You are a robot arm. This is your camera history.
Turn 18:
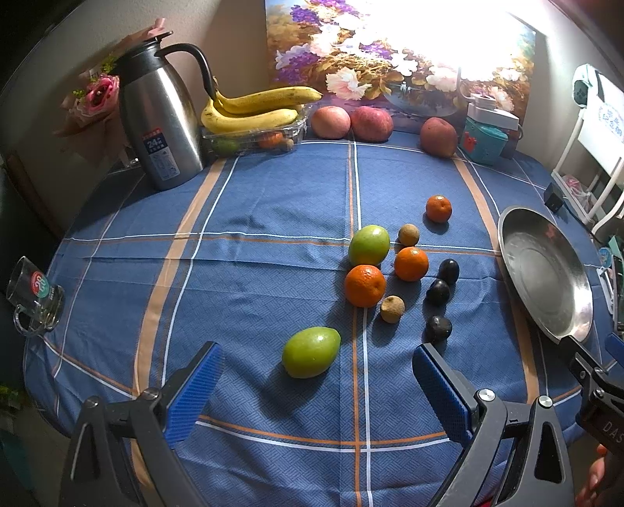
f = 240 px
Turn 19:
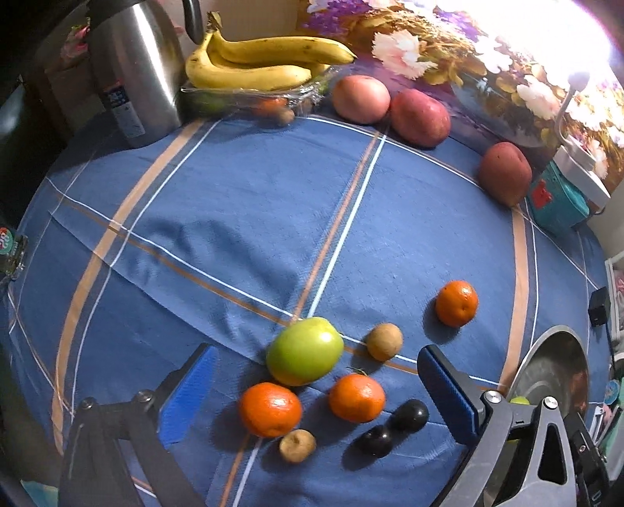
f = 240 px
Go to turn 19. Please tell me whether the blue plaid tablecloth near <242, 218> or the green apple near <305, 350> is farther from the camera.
The blue plaid tablecloth.

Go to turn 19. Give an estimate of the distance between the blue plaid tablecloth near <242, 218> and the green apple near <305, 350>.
12.7 cm.

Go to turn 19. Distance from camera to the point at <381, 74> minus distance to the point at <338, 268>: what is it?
4.5 cm.

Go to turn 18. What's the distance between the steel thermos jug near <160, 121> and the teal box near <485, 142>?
57.8 cm.

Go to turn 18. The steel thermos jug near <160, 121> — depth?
25.2 cm.

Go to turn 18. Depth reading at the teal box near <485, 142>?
33.0 cm.

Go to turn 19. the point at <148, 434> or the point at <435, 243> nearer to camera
The point at <148, 434>.

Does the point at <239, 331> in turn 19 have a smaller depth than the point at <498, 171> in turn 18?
Yes.

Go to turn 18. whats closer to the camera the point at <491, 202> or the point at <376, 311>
The point at <376, 311>.

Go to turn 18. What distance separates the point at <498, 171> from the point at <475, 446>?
54.0 cm.

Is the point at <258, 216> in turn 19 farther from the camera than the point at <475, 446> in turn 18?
Yes.

